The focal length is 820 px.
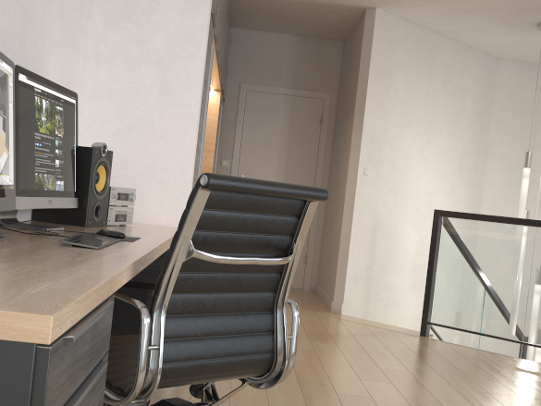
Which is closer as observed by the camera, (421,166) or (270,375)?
(270,375)

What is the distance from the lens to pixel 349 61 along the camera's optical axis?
26.6ft

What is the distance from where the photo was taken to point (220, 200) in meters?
2.04

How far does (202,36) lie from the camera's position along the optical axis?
4.16 metres

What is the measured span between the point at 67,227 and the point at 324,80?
5.94 meters

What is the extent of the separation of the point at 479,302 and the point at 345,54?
3.37 metres

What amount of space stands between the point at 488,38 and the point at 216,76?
2899mm

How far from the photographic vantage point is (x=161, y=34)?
4152 millimetres

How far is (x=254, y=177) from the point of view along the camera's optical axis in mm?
8760

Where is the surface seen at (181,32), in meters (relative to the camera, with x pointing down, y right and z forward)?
(-0.86, -0.45, 4.15)

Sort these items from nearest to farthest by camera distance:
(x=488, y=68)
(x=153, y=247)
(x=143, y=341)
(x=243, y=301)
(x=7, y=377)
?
(x=7, y=377), (x=143, y=341), (x=243, y=301), (x=153, y=247), (x=488, y=68)

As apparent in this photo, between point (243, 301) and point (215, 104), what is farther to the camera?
point (215, 104)

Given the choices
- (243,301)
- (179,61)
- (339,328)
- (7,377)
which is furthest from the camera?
(339,328)

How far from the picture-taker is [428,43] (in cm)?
784

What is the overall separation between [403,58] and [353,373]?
3745 mm

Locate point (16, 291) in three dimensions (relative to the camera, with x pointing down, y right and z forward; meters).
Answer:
(0.15, -0.42, 1.35)

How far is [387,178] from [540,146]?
90.7 inches

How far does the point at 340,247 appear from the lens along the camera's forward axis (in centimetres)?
727

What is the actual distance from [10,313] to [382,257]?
21.6 ft

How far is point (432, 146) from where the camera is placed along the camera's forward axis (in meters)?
8.05

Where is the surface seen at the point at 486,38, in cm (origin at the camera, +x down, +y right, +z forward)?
(-158, 208, 792)

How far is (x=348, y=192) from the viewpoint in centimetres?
726

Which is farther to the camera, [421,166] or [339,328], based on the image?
[421,166]
